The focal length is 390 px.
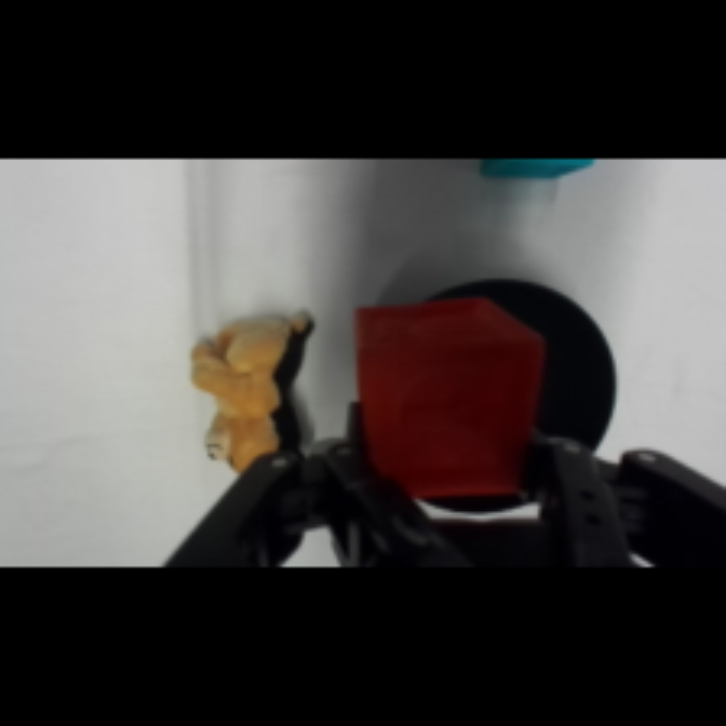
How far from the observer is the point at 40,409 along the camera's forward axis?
0.341 meters

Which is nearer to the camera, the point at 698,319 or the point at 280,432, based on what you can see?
the point at 280,432

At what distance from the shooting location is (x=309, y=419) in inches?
13.47

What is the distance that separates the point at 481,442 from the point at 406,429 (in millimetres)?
24

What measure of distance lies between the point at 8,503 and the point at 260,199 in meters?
0.368

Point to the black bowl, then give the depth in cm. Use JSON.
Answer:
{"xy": [572, 364], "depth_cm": 29.5}

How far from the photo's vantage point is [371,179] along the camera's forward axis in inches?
11.50

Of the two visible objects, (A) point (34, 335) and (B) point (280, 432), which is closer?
(B) point (280, 432)

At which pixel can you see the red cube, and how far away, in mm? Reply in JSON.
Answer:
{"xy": [442, 397], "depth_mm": 118}

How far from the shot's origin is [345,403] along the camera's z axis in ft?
1.108

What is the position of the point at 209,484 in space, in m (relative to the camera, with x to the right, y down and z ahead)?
(-0.142, 0.107, 0.359)

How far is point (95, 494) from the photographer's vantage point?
36.3 centimetres

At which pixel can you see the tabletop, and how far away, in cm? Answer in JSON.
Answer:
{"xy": [98, 325], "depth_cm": 32.2}

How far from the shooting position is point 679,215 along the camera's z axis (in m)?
0.297

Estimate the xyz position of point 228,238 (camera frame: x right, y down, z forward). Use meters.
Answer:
(-0.105, -0.101, 0.303)

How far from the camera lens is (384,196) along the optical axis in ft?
0.967

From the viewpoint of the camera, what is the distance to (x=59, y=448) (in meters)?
0.351

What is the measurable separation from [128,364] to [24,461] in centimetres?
14.2

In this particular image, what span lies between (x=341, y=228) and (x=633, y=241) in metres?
0.225

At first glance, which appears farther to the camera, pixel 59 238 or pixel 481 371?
pixel 59 238
